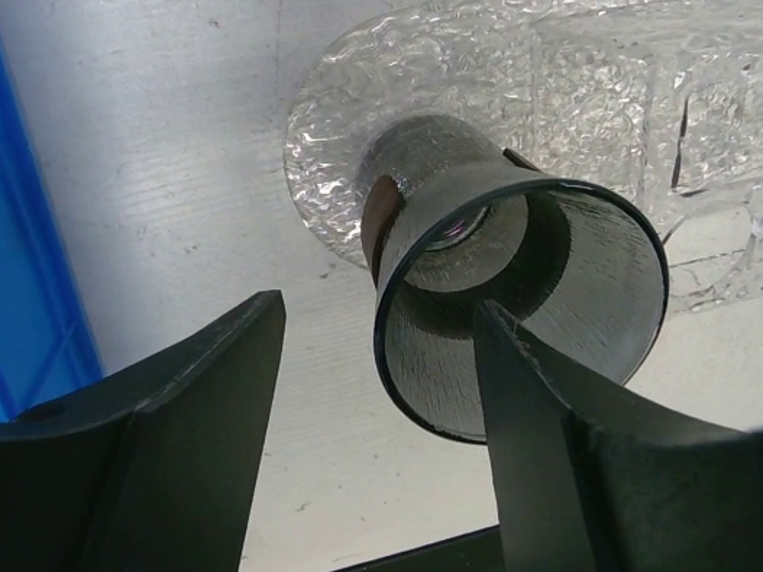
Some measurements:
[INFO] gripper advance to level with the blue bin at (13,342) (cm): 0.8
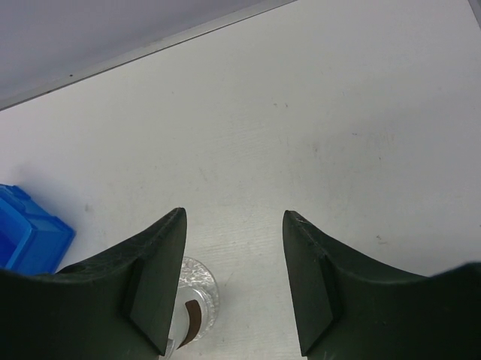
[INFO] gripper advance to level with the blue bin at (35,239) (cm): 12.9
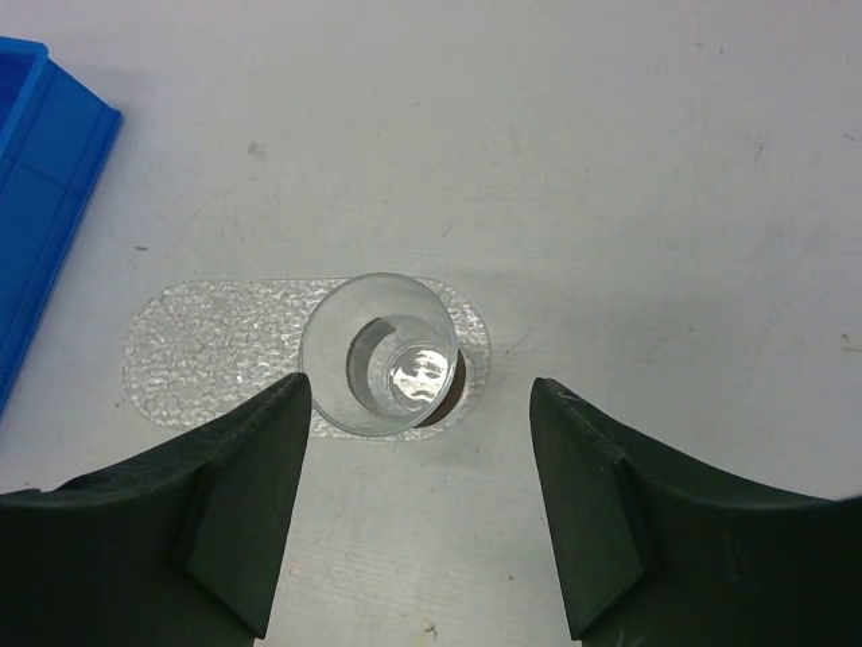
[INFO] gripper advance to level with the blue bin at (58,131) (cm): 31.7
